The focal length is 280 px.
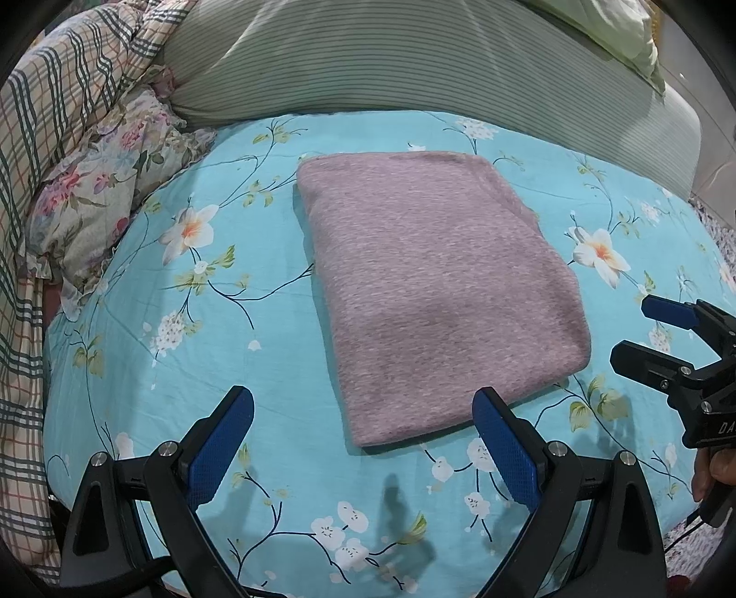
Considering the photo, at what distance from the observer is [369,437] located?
183mm

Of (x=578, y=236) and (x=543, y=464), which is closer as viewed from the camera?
(x=543, y=464)

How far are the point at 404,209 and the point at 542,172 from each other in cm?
31.3

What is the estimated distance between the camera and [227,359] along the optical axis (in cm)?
23.9

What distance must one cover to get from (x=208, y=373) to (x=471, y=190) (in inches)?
13.10

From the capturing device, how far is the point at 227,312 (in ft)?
0.87

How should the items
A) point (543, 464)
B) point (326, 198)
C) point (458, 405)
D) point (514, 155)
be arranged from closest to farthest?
point (543, 464)
point (458, 405)
point (326, 198)
point (514, 155)

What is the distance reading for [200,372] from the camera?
9.13 inches

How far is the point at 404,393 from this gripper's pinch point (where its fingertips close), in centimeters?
7.5

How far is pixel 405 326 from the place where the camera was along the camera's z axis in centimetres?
21.0

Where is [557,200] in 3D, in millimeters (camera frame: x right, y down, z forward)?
(309, -171, 352)

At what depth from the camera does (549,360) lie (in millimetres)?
206

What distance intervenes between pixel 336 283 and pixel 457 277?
10.1 centimetres

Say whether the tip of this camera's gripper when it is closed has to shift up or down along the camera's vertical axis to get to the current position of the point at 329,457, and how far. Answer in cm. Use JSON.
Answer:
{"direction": "down", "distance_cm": 8.0}

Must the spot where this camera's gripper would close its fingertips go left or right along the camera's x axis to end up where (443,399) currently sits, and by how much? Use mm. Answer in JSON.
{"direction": "right", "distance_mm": 58}

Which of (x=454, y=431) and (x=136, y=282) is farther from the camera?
(x=136, y=282)

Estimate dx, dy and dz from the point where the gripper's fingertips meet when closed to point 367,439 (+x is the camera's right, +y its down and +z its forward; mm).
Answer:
(3, 56, 52)

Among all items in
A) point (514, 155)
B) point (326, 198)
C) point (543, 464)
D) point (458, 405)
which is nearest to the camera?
point (543, 464)

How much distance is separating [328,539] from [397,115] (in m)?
0.57

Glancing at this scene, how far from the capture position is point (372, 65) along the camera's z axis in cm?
34.7

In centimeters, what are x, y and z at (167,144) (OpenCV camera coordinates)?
(-35.7, -30.0, 36.3)

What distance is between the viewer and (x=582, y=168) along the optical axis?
1.232 ft

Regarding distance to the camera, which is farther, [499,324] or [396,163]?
[396,163]

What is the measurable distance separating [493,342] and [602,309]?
20.9cm

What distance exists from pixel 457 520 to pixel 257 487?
0.16 meters

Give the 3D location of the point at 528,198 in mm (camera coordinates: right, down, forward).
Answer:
(250, -165, 354)

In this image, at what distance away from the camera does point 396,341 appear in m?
0.21
